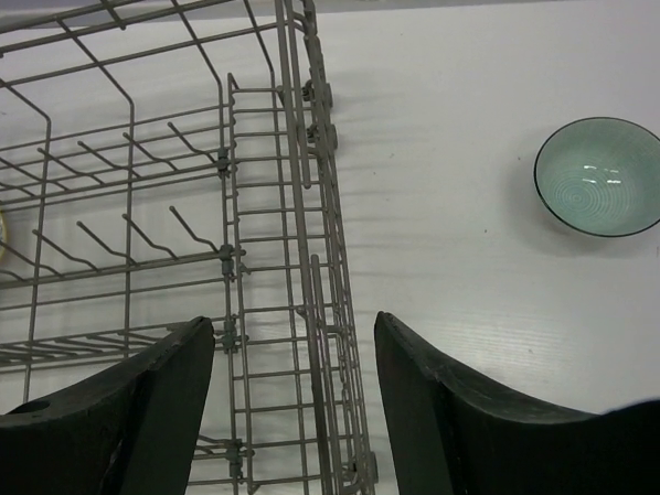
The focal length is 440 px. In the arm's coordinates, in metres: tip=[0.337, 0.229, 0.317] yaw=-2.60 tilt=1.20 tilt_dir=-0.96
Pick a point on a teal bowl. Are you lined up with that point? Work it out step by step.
Teal bowl: pixel (597, 168)
Going straight down, the gripper lands at: (359, 380)
Offset right in the image ~ 0.234 m
Offset up in the image ~ 0.183 m
Image right, in the arm's axes = (cos(yaw), sin(yaw)) = (cos(-2.60), sin(-2.60)) = (-0.857, -0.516)
Image up, in the arm's axes = (-sin(yaw), cos(yaw)) = (0.516, -0.857)
Move = offset right * image right + offset up * image up = 0.234 * (-0.857, -0.516) + 0.183 * (0.516, -0.857) = (-0.106, -0.278) m
New position = tip + move = (0.337, 0.229) + (-0.106, -0.278) = (0.231, -0.049) m
Distance to move = sqrt((-0.106)**2 + (-0.278)**2) = 0.298 m
Lined up (within 0.02 m)? 0.298 >= 0.02, so no
